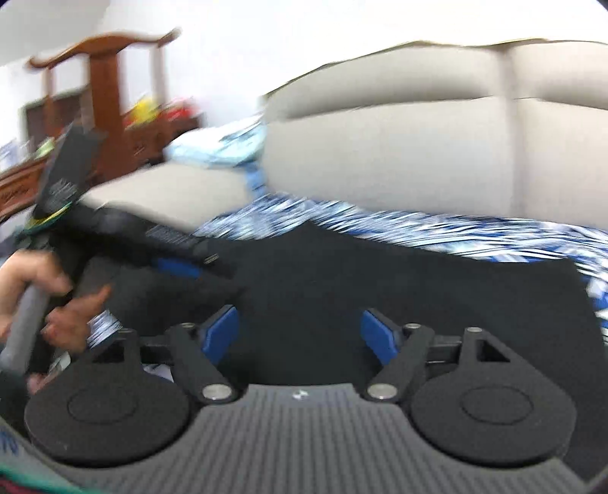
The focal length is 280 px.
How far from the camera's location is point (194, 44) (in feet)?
3.94

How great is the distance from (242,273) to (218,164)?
50.6 cm

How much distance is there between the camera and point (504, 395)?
44 mm

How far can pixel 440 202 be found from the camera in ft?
1.55

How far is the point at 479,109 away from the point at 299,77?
1.476 feet

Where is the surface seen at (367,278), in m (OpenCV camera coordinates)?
(0.062, 0.034, 0.255)

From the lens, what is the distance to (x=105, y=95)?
25.54 inches

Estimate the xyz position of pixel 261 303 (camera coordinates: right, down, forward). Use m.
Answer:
(-0.036, 0.057, 0.258)

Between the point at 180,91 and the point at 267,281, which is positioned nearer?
the point at 267,281

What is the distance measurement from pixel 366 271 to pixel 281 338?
105 millimetres

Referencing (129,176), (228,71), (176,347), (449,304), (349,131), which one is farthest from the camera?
(228,71)

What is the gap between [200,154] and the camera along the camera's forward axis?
73.1cm

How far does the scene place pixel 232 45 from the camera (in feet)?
3.48

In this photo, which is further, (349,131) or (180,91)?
(180,91)

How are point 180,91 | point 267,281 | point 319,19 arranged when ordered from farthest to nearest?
point 180,91
point 319,19
point 267,281

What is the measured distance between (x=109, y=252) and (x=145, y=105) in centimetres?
141.0

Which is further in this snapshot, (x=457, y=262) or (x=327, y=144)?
(x=327, y=144)

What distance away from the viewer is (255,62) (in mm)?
1019

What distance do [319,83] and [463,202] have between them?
433 mm

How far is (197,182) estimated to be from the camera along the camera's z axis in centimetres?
66.8

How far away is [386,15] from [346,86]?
29.4 centimetres

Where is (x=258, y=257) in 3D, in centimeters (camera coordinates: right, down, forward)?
(-5.0, 1.9, 33.5)

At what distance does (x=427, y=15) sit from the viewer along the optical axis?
0.46 m
